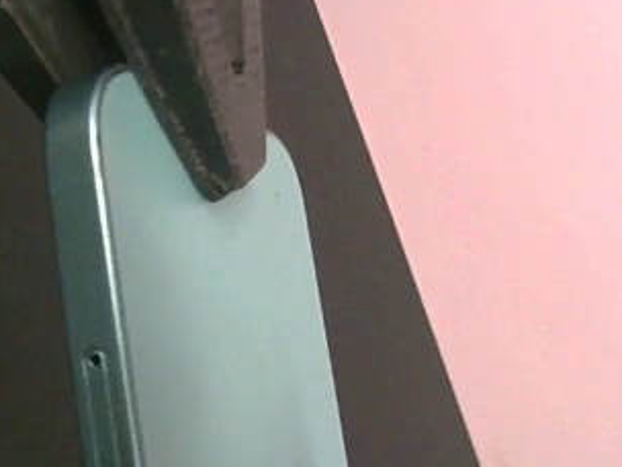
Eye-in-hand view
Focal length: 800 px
Prompt: In three-dimensional space, how far apart are the spot at pixel (187, 150) and the spot at pixel (418, 226)? (in cm)
Response: 65.5 centimetres

Prompt: What's the z-distance of the spot at pixel (13, 271) from the camera? (in cm)
Response: 36.6 centimetres

Prompt: Relative to the camera, is the spot at pixel (43, 320) nearer than the spot at pixel (461, 56)? Answer yes or no.
Response: yes

